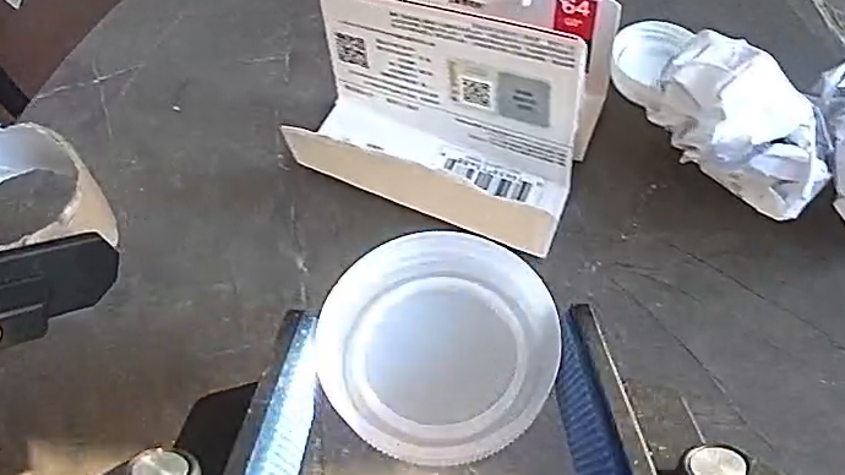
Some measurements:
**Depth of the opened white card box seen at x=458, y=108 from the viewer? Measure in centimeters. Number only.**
20.2

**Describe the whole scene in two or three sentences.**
A gripper with two blue-lined jaws is around a round, translucent white plastic lid on a dark grey, scratched surface. Behind it stands an opened white card package with printed text and codes, with crumpled white material and another white lid to the right. Part of a cardboard-coloured ring, like a tape roll, is at the left edge.

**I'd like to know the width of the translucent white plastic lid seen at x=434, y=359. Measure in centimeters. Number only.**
3.9

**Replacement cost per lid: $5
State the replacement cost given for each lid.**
$5 per lid.

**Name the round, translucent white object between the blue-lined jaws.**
It is a plastic lid.

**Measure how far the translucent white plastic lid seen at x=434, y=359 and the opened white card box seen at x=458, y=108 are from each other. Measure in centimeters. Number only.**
9.7

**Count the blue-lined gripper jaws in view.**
There are two blue-lined jaws.

